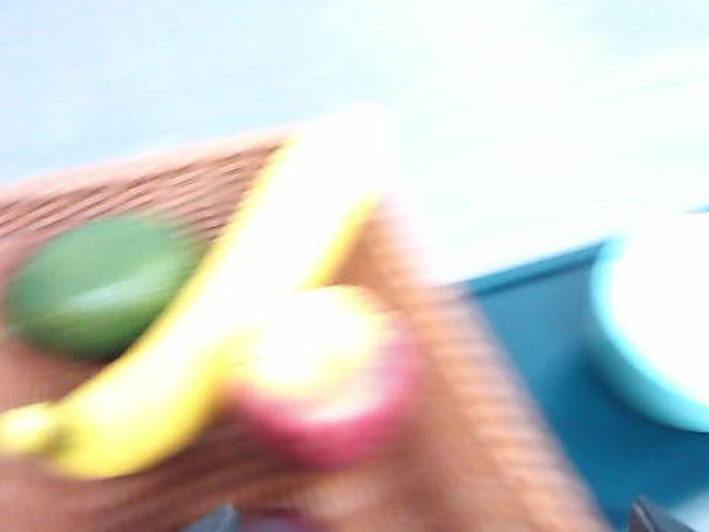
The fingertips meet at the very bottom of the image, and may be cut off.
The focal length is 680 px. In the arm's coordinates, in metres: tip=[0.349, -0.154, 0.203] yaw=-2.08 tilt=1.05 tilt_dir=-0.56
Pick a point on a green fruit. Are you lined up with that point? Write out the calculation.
Green fruit: at (97, 284)
Going straight down, the gripper lands: below the picture
Offset right in the picture: about -0.133 m
Offset up in the picture: about 0.152 m
Picture right, in the arm's axes = (cos(yaw), sin(yaw)) = (cos(-2.08), sin(-2.08)) = (-0.487, -0.873)
Picture up, in the arm's axes = (-sin(yaw), cos(yaw)) = (0.873, -0.487)
Move = offset right * picture right + offset up * picture up = -0.133 * (-0.487, -0.873) + 0.152 * (0.873, -0.487) = (0.197, 0.042) m
New position = tip + move = (0.349, -0.154) + (0.197, 0.042) = (0.546, -0.112) m
Distance to move = sqrt(0.197^2 + 0.042^2) = 0.201 m
Lined up (within 0.02 m)? 0.201 >= 0.02, so no
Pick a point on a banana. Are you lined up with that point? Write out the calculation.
Banana: at (144, 408)
Going straight down, the gripper lands: below the picture
Offset right in the picture: about -0.101 m
Offset up in the picture: about 0.095 m
Picture right, in the arm's axes = (cos(yaw), sin(yaw)) = (cos(-2.08), sin(-2.08)) = (-0.487, -0.873)
Picture up, in the arm's axes = (-sin(yaw), cos(yaw)) = (0.873, -0.487)
Move = offset right * picture right + offset up * picture up = -0.101 * (-0.487, -0.873) + 0.095 * (0.873, -0.487) = (0.132, 0.042) m
New position = tip + move = (0.349, -0.154) + (0.132, 0.042) = (0.481, -0.112) m
Distance to move = sqrt(0.132^2 + 0.042^2) = 0.139 m
Lined up (within 0.02 m)? 0.139 >= 0.02, so no
